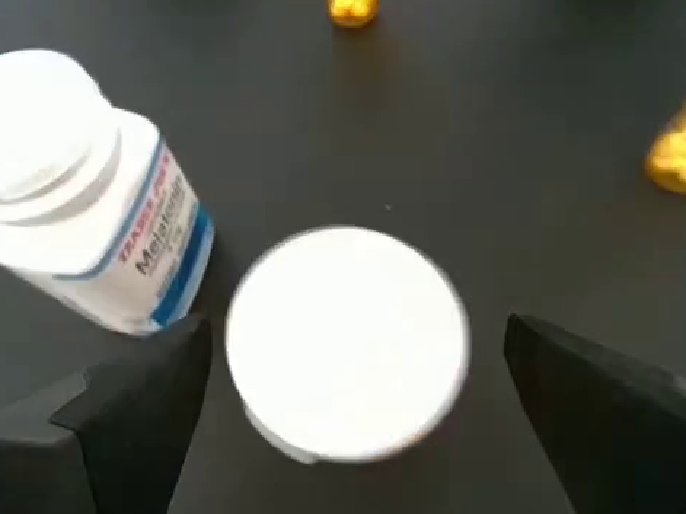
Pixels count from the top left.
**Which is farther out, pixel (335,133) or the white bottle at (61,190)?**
pixel (335,133)

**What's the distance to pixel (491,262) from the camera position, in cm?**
16.7

